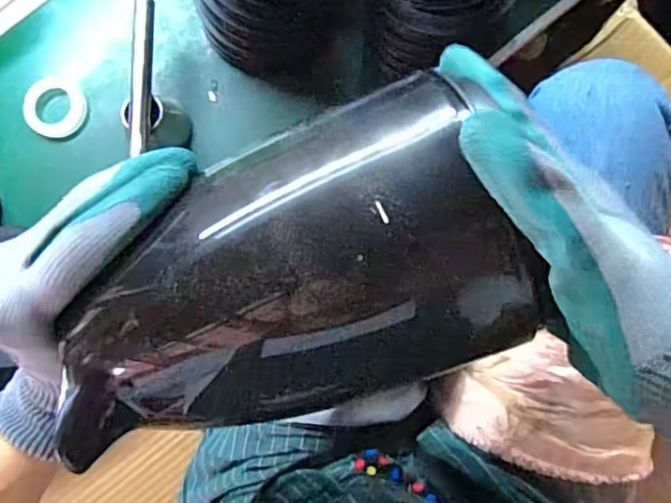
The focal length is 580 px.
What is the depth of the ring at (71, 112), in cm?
56.2
